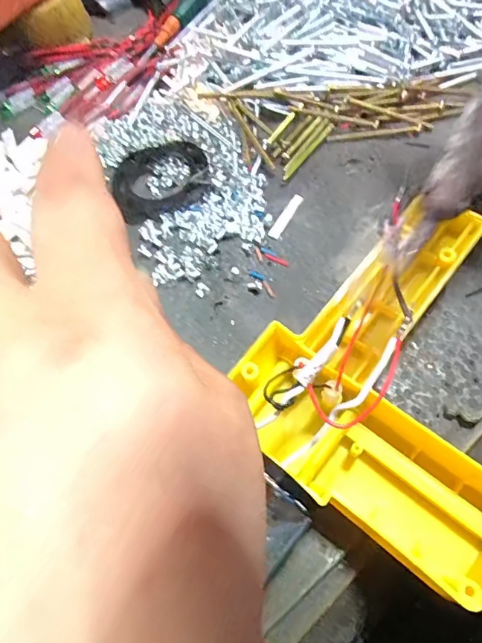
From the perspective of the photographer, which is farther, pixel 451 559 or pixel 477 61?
pixel 477 61

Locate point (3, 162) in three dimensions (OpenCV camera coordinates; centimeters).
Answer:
(-15.2, -10.2, 28.9)

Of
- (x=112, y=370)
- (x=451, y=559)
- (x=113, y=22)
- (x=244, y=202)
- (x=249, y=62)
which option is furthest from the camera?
(x=113, y=22)

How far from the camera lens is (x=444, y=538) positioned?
6.77 inches

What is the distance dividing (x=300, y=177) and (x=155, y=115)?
11.3 centimetres

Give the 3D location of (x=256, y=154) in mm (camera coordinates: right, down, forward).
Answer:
(9, -102, 275)

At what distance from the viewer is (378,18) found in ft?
1.03

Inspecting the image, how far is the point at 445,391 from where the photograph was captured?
0.20 m

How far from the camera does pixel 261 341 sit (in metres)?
0.19

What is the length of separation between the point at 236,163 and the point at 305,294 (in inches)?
3.94

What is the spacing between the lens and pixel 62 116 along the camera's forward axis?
30.2 cm

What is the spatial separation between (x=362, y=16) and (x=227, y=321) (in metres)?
0.25

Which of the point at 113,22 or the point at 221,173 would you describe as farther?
the point at 113,22

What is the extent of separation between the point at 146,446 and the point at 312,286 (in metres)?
0.16

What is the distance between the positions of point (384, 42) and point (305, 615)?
0.34 meters

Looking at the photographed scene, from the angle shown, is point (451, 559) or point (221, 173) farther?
point (221, 173)

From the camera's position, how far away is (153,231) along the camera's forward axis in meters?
0.26

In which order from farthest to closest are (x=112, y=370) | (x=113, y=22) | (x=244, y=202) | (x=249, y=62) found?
(x=113, y=22), (x=249, y=62), (x=244, y=202), (x=112, y=370)

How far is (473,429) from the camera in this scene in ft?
0.64

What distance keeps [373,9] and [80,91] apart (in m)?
0.21

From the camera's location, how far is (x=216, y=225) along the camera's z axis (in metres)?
0.25

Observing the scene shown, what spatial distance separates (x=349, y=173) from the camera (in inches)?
10.28

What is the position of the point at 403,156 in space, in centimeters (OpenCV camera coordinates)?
(9.7, -9.9, 27.0)
